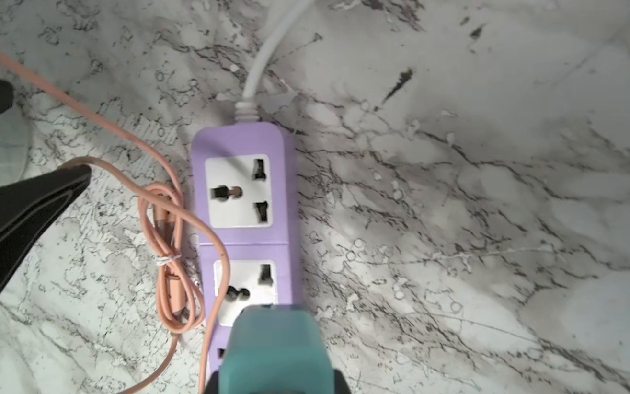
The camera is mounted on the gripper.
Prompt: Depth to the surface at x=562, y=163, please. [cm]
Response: around 17.3 cm

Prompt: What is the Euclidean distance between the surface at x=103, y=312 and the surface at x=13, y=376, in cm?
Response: around 11.0 cm

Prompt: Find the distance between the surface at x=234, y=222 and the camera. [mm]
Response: around 162 mm

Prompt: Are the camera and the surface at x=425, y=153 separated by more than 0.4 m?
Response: no

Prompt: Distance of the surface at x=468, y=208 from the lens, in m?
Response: around 0.180 m

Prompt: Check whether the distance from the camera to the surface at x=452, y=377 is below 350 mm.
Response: yes

